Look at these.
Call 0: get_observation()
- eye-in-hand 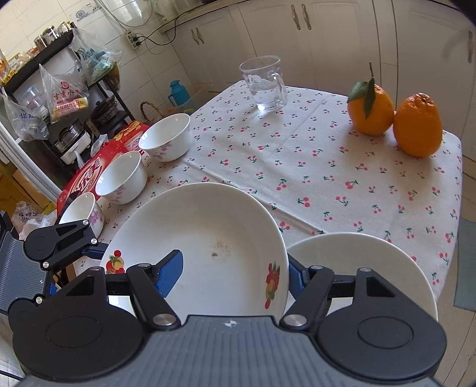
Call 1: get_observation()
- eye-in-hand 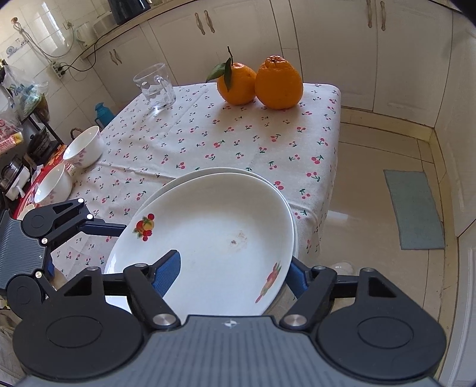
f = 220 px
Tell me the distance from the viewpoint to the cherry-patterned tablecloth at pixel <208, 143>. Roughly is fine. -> 34 centimeters.
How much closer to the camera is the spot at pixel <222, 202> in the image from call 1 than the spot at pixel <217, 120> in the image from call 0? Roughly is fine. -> 25 centimeters.
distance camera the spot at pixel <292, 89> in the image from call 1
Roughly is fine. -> 30 centimeters.
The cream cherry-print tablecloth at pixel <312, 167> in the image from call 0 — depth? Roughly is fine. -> 29 centimeters.
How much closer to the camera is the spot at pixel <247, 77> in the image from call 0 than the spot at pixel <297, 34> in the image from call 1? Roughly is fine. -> 40 centimeters.
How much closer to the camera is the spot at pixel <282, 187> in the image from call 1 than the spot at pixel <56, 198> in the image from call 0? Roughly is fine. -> 56 centimeters.
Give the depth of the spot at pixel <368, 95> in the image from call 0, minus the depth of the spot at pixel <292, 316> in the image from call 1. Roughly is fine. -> 17 centimeters.
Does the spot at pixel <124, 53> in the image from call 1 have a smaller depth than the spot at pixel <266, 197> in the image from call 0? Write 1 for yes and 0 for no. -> 0
